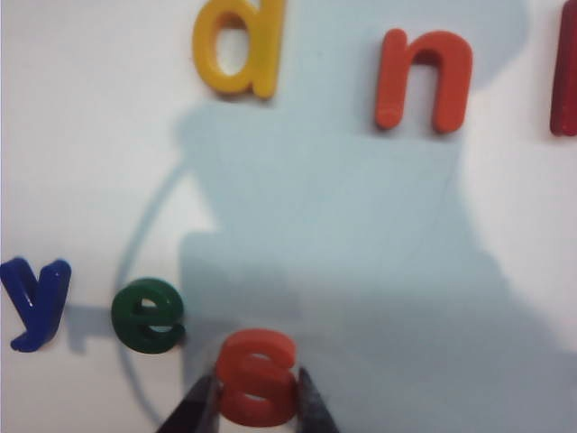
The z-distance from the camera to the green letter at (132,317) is 131 mm.
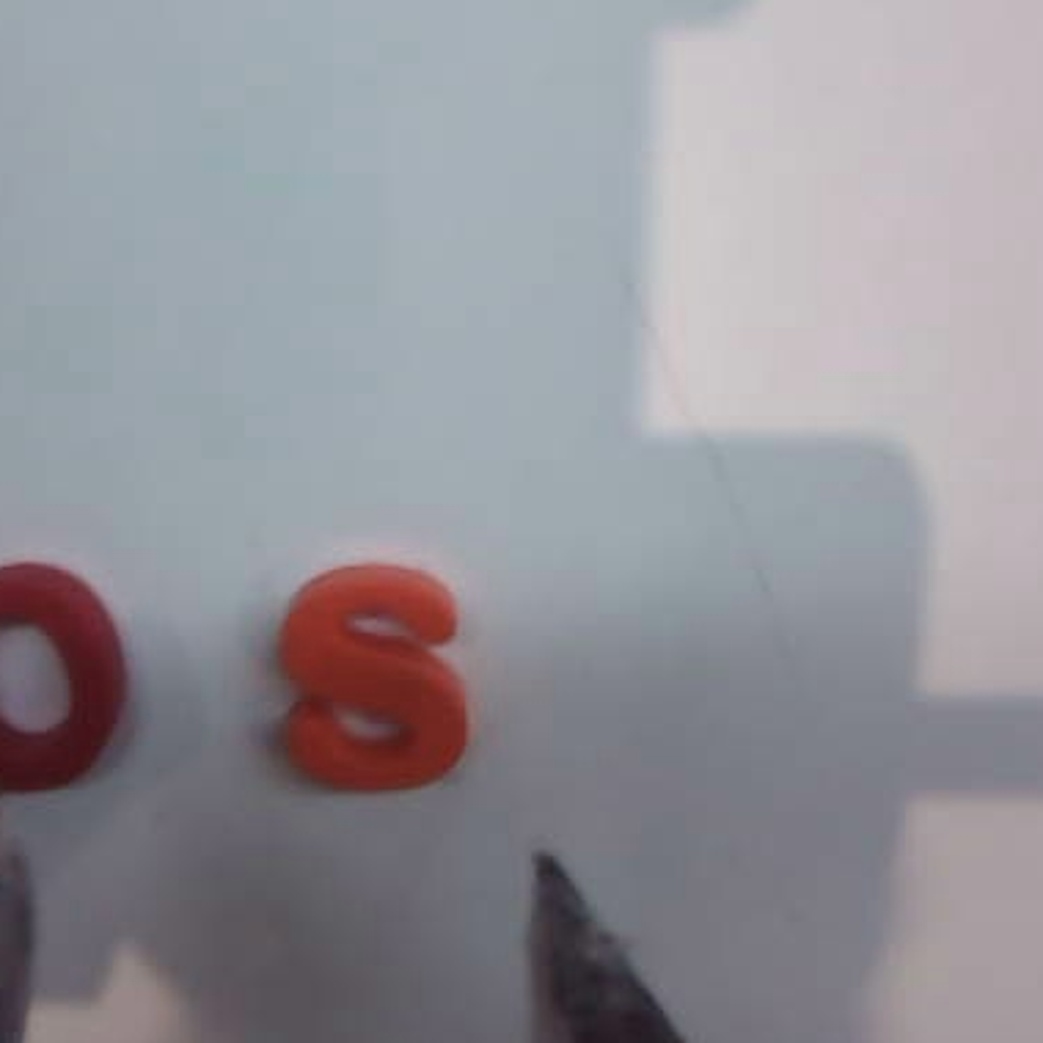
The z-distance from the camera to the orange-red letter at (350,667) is 132 mm.
